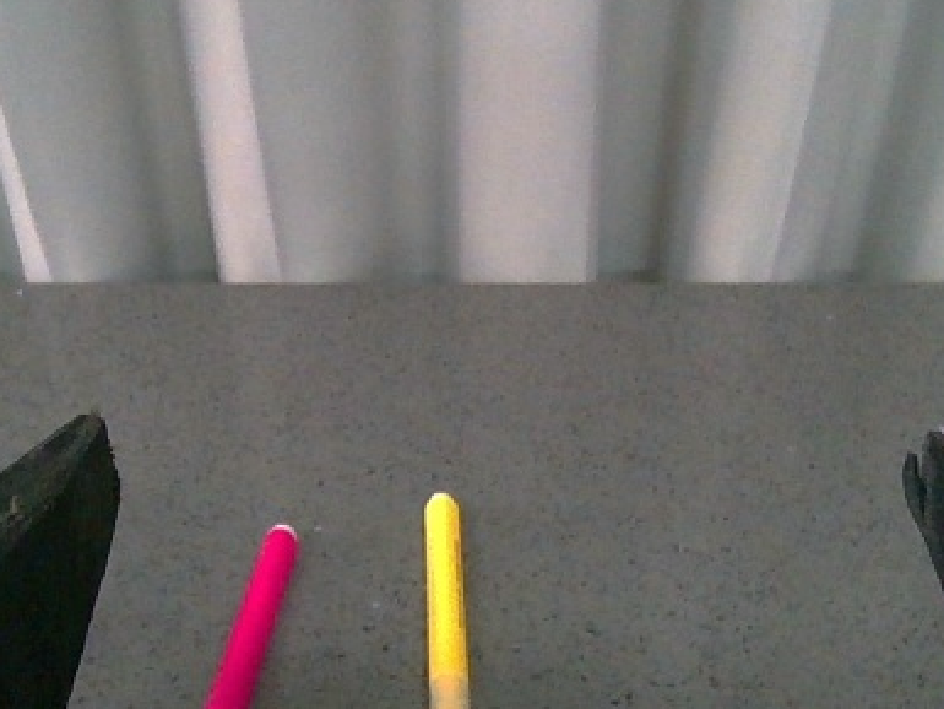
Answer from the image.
What's the straight-line gap from fingertip to the yellow marker? Report lengths in centimeters. 34.8 centimeters
Q: fingertip offset to the pink pen in gripper frame? Report lengths in centimeters. left by 8.2 centimeters; down by 27.0 centimeters; forward by 15.3 centimeters
